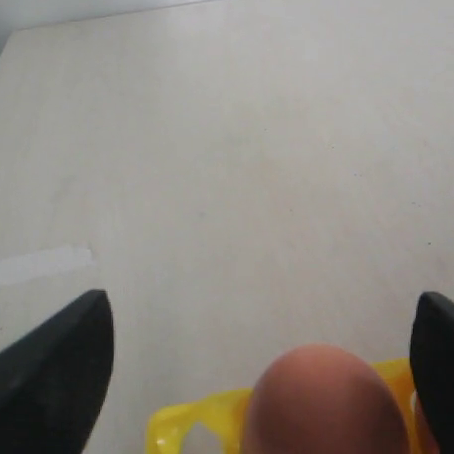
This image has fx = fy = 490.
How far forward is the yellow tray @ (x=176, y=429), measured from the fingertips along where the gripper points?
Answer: About 16 millimeters.
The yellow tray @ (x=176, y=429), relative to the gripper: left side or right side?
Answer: My answer: left.
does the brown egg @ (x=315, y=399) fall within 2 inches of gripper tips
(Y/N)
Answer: Y.
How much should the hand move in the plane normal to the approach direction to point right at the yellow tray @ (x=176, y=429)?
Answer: Shift 28 millimeters to the left and 49 millimeters down.
